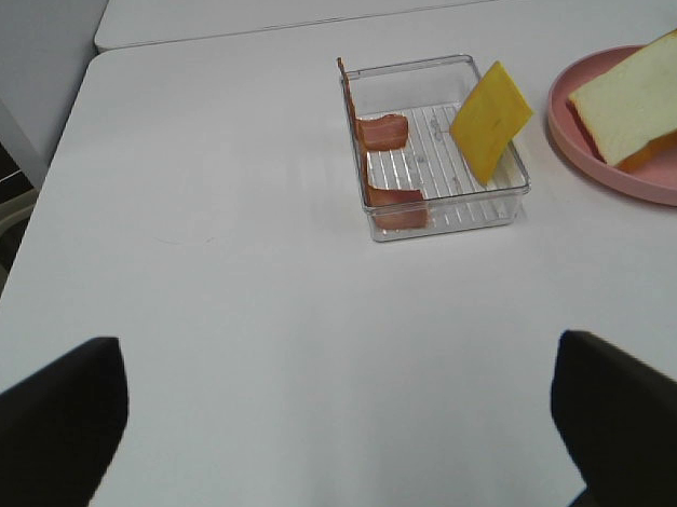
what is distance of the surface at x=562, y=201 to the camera 465 mm.
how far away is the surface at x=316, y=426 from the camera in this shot 364 mm.
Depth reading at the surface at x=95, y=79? 648 mm.
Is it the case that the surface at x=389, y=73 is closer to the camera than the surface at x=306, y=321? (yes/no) No.
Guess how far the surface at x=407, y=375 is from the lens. 380 mm.
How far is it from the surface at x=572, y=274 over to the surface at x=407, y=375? 156 mm.
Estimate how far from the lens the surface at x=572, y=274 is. 419 mm.
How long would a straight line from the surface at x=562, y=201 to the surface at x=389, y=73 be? 209 mm.
